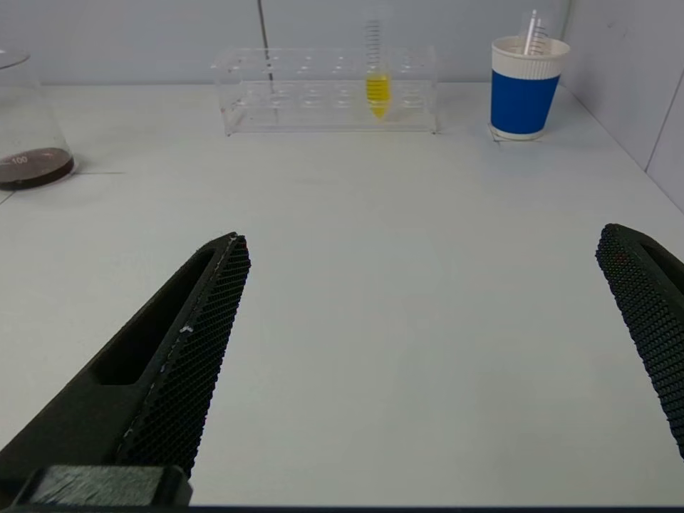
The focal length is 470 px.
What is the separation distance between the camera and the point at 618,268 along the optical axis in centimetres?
11.1

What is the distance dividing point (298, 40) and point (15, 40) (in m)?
0.382

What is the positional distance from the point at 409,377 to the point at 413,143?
0.306 m

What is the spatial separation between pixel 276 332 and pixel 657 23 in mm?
434

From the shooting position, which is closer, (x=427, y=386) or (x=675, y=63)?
(x=427, y=386)

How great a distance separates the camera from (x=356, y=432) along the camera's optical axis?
0.766 feet

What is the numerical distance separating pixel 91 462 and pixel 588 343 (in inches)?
10.73

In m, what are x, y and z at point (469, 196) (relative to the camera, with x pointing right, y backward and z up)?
(0.114, -0.405, 0.053)

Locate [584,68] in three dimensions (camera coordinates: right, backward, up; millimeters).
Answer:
(305, -557, 236)

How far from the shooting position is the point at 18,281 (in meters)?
0.348

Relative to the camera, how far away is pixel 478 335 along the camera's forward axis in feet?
0.908

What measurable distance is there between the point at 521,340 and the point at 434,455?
0.094 m

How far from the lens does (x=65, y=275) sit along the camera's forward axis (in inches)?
13.82

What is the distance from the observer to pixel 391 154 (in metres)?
0.476

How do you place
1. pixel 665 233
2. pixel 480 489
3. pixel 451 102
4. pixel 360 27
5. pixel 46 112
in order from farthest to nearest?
pixel 360 27 → pixel 451 102 → pixel 46 112 → pixel 665 233 → pixel 480 489

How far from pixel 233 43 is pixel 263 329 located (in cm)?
49.6

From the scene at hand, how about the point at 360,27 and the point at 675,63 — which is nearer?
the point at 675,63

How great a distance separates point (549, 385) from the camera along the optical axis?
0.245 m

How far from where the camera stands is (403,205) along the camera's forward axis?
398 mm

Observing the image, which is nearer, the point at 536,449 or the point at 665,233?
the point at 536,449

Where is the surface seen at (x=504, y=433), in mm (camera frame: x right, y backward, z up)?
(82, -225, -89)

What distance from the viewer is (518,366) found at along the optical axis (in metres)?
0.256

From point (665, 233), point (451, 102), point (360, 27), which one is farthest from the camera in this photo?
point (360, 27)
